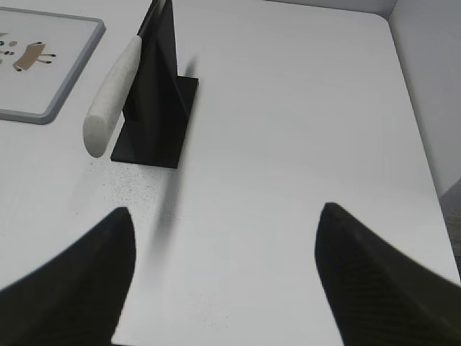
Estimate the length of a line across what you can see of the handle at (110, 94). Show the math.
Real size ≈ 2.2 cm
Opposite edges: (98, 89), (125, 100)
Size in pixels = √((125 - 98)² + (100 - 89)²) = 29 px
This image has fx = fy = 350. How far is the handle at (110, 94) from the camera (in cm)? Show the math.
Depth = focal length × real size / size in pixels = 350 × 2.2 / 29 = 26.6 cm
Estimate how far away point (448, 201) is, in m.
0.409
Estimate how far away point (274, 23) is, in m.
0.595
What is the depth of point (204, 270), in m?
0.343
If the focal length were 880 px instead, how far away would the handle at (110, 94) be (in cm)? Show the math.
Depth = focal length × real size / size in pixels = 880 × 2.2 / 29 = 66.8 cm
